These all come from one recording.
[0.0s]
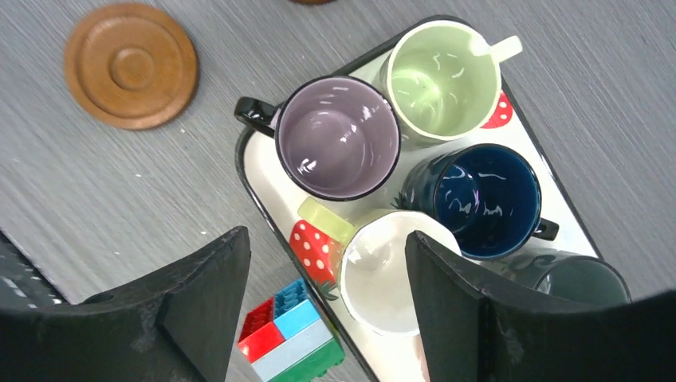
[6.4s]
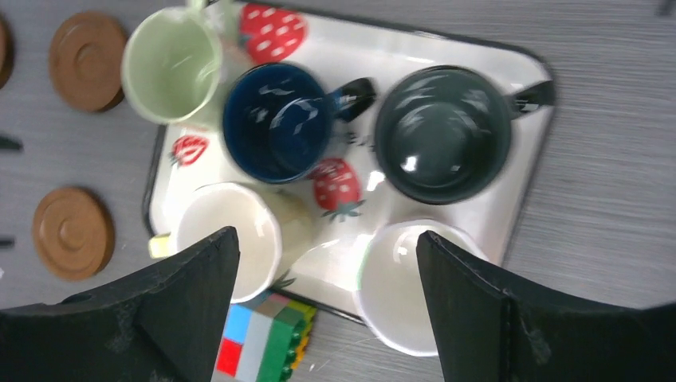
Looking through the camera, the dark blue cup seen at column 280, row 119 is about 318mm away.
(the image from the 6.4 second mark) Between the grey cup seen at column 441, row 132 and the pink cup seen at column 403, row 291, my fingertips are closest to the pink cup.
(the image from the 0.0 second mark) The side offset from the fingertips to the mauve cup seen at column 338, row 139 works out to 8mm right.
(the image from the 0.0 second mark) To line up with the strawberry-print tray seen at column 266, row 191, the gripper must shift left.
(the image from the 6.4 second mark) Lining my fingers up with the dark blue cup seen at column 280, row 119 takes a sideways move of 46mm left.
